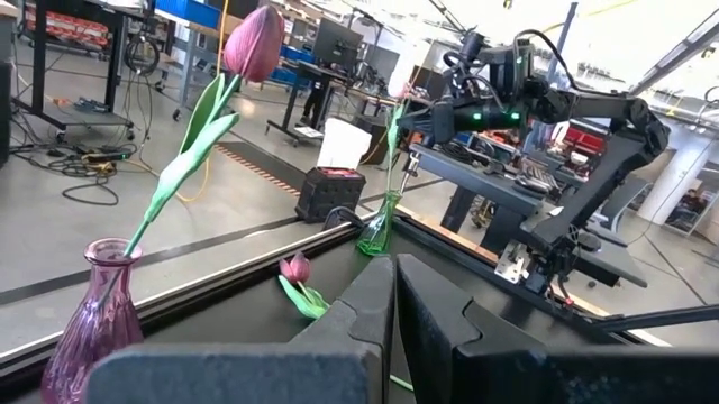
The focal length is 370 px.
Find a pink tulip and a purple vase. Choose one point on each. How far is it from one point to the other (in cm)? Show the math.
Pink tulip: at (296, 268), depth ≈ 52.9 cm
Purple vase: at (103, 327), depth ≈ 26.1 cm
Gap across the image ≈ 9.1 cm
Depth gap = 52.9 − 26.1 = 26.8 cm
Straight-line distance = √(gap across the image² + depth gap²) = √(9.1² + 26.8²) = 28.3 cm
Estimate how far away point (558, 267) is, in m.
0.739
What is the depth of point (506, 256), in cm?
89.6
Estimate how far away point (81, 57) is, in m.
4.156
